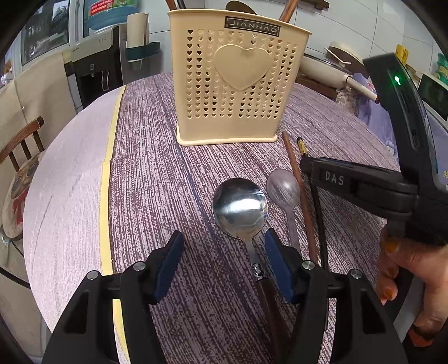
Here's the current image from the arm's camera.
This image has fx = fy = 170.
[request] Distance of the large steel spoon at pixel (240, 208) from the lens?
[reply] 5.0 in.
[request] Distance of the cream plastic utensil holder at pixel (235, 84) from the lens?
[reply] 5.8 in.
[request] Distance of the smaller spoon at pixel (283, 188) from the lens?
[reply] 6.1 in.
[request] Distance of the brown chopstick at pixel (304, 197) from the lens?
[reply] 6.2 in.
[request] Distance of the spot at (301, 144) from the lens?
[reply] 8.5 in.
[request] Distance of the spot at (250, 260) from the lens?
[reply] 4.7 in.
